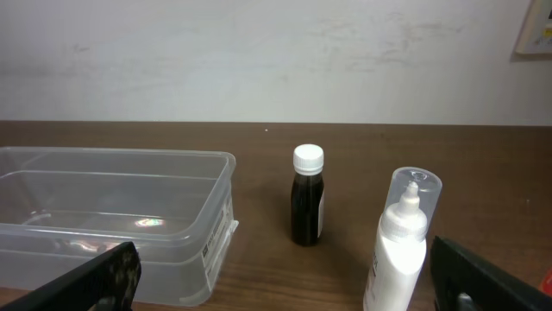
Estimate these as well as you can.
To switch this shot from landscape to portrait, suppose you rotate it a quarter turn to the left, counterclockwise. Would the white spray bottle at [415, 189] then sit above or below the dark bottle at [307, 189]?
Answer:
above
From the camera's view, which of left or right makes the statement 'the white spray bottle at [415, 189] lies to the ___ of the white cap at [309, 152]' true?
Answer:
right
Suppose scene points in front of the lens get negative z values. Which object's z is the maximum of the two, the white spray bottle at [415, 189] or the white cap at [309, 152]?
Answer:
the white spray bottle
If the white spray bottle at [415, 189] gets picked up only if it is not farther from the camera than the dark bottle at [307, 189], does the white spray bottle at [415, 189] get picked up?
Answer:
yes
